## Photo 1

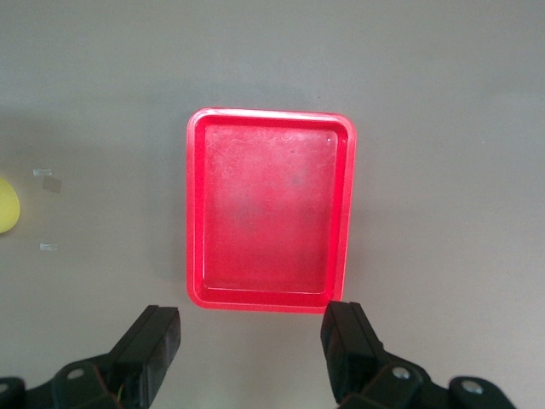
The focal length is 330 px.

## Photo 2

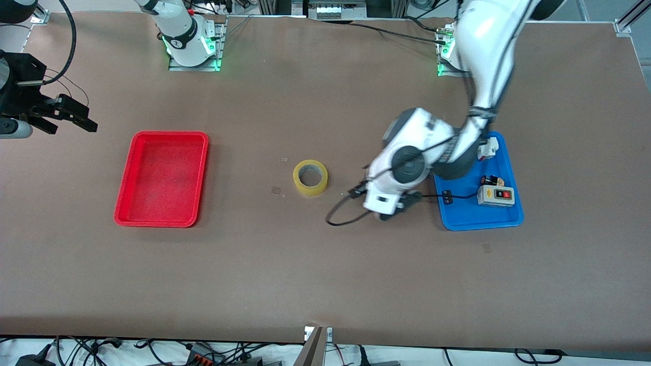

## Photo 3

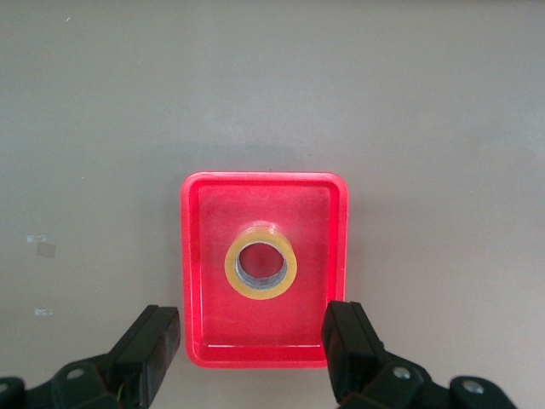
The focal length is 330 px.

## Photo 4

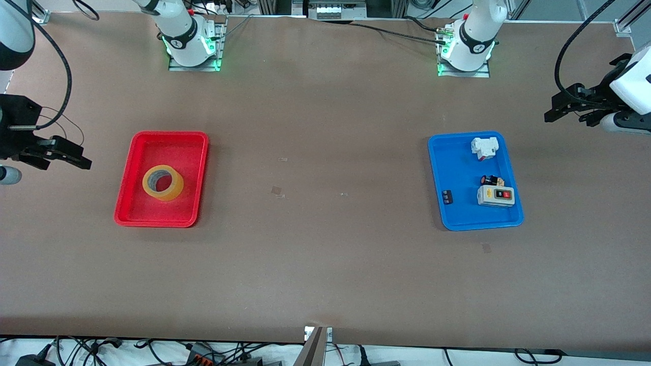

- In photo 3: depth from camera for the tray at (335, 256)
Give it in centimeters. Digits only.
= 54.4
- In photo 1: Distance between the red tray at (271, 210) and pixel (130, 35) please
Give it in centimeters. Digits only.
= 35.8
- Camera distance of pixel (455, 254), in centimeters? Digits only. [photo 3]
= 56.6
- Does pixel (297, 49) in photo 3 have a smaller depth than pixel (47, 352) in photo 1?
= yes
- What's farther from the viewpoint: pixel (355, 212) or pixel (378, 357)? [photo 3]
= pixel (355, 212)
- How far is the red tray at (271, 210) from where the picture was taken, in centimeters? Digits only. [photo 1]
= 56.0
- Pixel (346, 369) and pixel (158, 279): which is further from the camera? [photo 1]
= pixel (158, 279)
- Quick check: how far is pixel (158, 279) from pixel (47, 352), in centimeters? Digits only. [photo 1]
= 26.3
